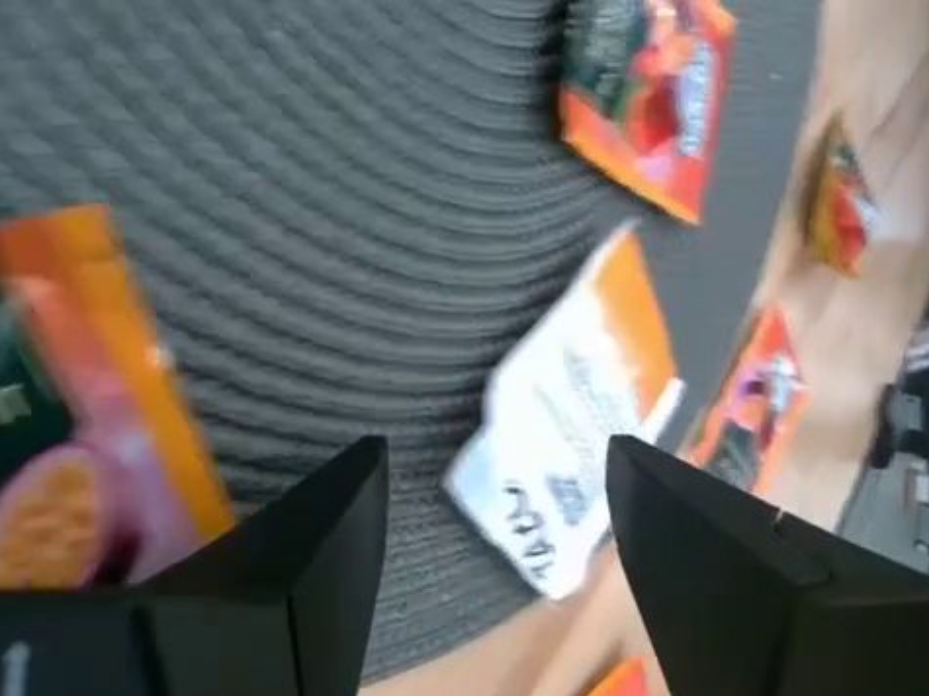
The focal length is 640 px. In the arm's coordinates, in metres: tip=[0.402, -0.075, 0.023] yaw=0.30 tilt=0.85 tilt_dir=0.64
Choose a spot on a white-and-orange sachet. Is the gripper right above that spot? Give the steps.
White-and-orange sachet: pixel (566, 440)
Spot straight below the gripper: (419, 449)
Gap right in the picture ≈ 0.041 m
Gap up in the picture ≈ -0.004 m
Picture right, in the arm's axes = (cos(yaw), sin(yaw)) = (cos(0.30), sin(0.30)) = (0.955, 0.296)
Picture up, in the arm's axes = (-sin(yaw), cos(yaw)) = (-0.296, 0.955)
Move = gap right · picture right + gap up · picture up = 0.041 · (0.955, 0.296) + (-0.004) · (-0.296, 0.955) = (0.040, 0.008) m
Target = tip + move = (0.402, -0.075) + (0.040, 0.008) = (0.442, -0.067) m
Distance to move = √(0.040² + 0.008²) = 0.041 m
Lined up (within 0.02 m)? 0.041 ≥ 0.02, so no
